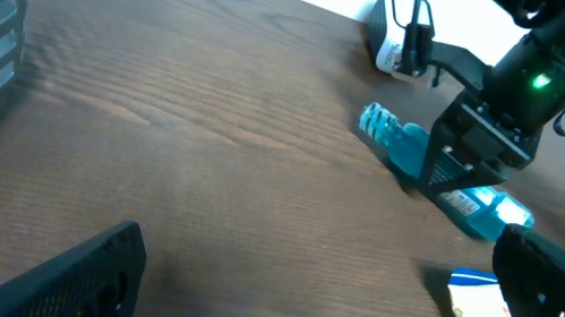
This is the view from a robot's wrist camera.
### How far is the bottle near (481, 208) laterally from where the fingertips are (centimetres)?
right: 14.5

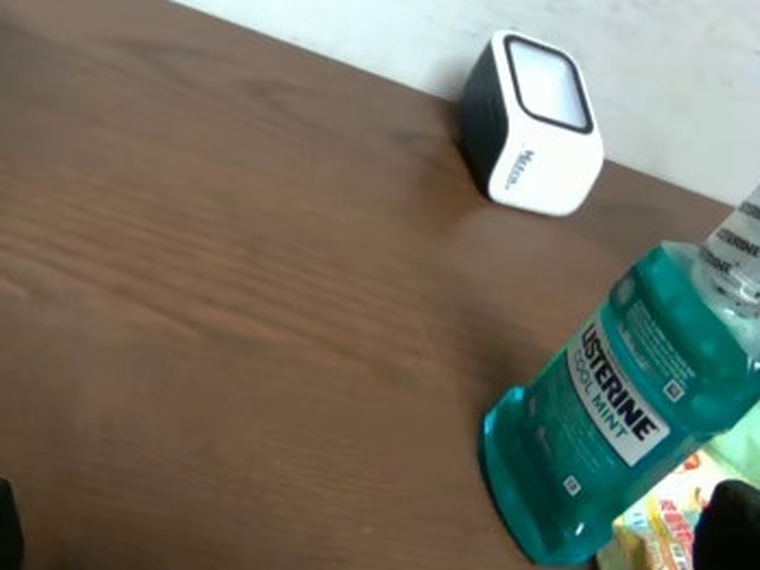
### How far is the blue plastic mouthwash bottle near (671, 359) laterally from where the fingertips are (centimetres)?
right: 10.9

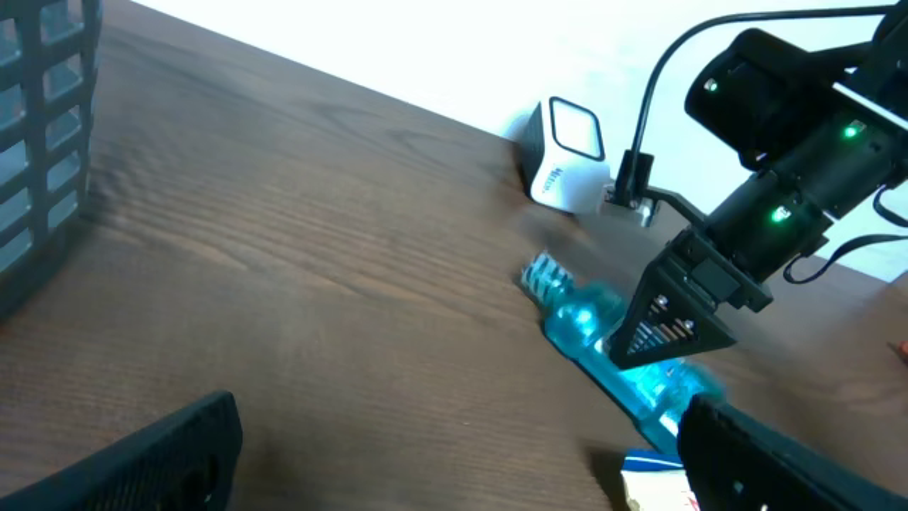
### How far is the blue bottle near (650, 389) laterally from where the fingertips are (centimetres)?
right: 13.7

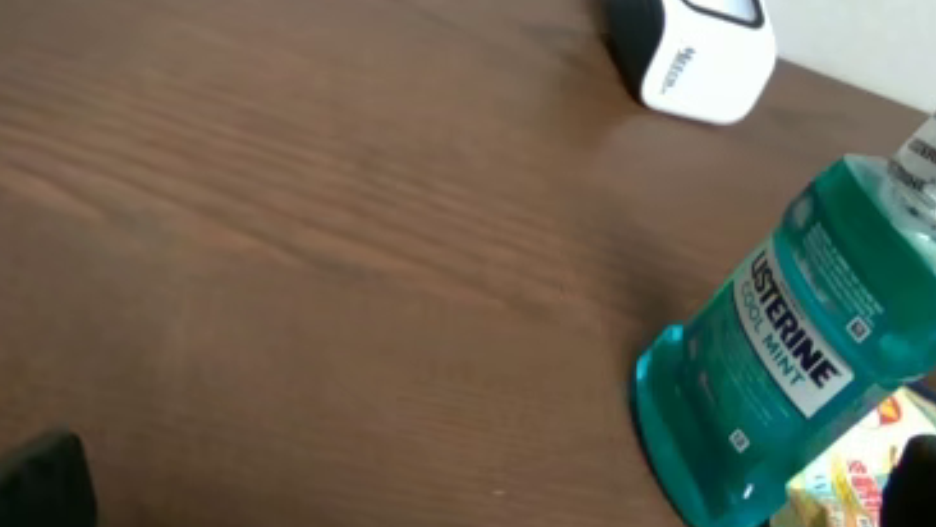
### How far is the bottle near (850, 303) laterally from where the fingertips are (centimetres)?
right: 10.8

